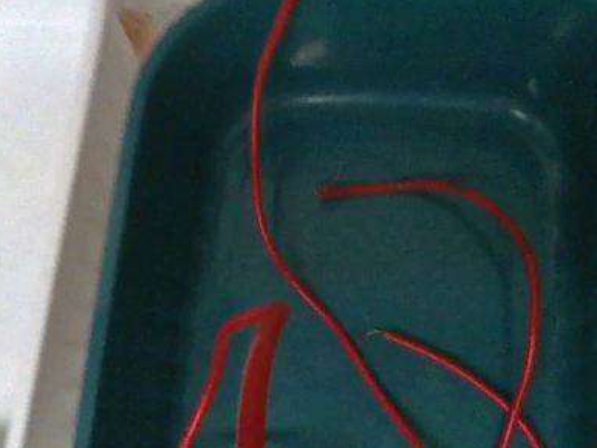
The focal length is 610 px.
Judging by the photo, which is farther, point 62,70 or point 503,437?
point 62,70

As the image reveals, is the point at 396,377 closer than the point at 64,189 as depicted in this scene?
No

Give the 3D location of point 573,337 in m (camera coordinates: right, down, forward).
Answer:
(0.095, 0.040, 0.215)

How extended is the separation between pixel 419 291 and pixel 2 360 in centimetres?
17.5

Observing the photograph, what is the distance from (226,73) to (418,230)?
94 millimetres

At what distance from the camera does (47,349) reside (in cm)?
18.6

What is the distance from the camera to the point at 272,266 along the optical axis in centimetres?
23.9

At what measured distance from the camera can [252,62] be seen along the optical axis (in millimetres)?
228

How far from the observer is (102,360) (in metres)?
0.17

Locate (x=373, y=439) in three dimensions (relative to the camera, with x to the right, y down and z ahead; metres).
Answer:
(0.027, 0.079, 0.219)

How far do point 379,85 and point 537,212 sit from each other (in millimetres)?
76

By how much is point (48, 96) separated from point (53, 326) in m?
0.13

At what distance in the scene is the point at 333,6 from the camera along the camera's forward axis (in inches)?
8.19

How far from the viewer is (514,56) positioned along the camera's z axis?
0.22m

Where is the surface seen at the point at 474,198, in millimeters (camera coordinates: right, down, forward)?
(65, -9, 235)

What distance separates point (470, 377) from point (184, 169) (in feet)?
0.42

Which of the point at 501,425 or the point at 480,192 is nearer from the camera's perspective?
the point at 501,425

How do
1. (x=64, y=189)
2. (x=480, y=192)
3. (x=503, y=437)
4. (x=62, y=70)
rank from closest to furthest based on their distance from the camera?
(x=64, y=189) → (x=503, y=437) → (x=480, y=192) → (x=62, y=70)

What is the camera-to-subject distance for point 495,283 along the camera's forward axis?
22.8cm

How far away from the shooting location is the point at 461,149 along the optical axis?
0.794ft

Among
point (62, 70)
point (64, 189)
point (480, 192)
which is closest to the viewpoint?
point (64, 189)

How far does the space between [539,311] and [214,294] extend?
121mm

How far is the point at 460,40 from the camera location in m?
0.22
